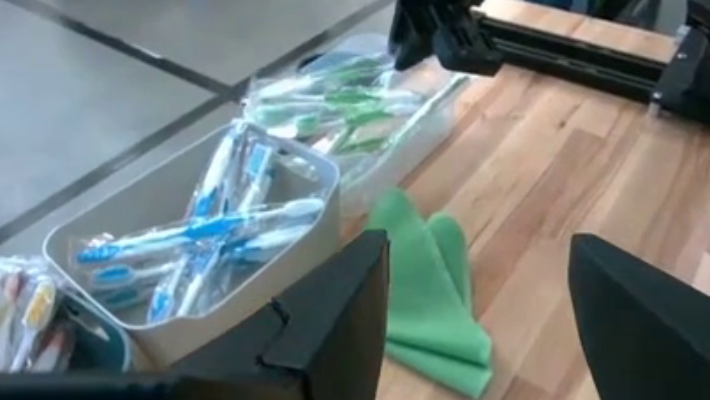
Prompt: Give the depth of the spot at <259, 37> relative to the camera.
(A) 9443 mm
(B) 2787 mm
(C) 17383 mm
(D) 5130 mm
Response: B

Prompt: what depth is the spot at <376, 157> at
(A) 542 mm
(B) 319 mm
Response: A

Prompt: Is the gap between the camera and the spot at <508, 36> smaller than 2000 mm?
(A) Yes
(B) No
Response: A

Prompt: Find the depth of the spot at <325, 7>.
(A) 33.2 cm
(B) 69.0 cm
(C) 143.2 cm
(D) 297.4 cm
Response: D

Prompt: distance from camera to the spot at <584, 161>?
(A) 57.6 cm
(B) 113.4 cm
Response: A

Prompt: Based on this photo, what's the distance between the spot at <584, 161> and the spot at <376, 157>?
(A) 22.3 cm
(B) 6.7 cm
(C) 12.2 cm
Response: A

